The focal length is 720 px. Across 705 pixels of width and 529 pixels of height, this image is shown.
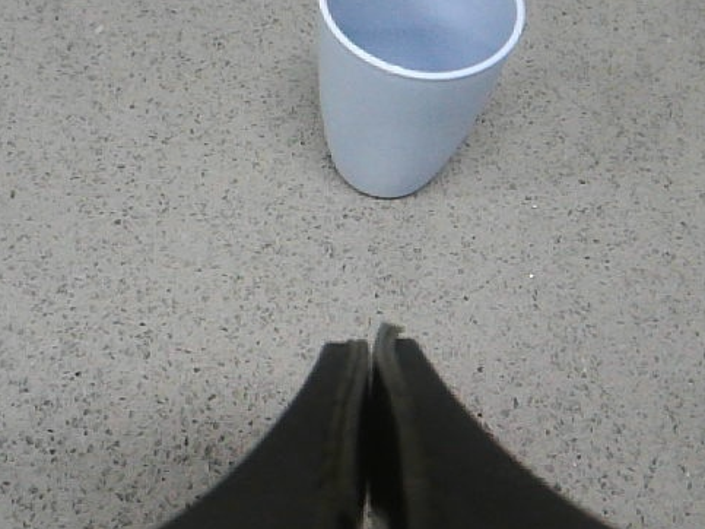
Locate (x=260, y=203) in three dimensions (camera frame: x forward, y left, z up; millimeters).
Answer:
(340, 43, 29)

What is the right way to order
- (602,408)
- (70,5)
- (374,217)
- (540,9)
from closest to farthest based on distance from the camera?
(602,408), (374,217), (70,5), (540,9)

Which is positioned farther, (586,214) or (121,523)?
(586,214)

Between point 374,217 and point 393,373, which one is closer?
point 393,373

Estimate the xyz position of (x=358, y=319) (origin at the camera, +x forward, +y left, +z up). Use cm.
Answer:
(32.0, -0.3, -2.4)

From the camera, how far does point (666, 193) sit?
0.367 metres

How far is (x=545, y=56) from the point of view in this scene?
0.400 metres

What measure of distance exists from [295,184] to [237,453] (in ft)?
0.417

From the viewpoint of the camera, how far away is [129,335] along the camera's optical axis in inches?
12.05

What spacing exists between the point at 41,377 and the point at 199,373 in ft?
0.200

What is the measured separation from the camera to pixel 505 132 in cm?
37.4

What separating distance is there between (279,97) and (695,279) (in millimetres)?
225

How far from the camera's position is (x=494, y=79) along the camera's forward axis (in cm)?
27.0

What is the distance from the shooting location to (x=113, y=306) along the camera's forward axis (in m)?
0.311

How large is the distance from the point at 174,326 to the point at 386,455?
0.226 metres

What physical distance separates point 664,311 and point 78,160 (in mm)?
284

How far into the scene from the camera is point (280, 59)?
14.93 inches

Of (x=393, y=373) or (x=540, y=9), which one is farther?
(x=540, y=9)

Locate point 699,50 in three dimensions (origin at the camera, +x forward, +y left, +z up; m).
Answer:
(0.415, -0.204, 0.126)

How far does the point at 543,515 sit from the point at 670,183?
345mm

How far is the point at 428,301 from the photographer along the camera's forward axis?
1.073ft

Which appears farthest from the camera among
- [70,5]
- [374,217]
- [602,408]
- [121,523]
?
[70,5]

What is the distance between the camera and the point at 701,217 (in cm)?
36.3
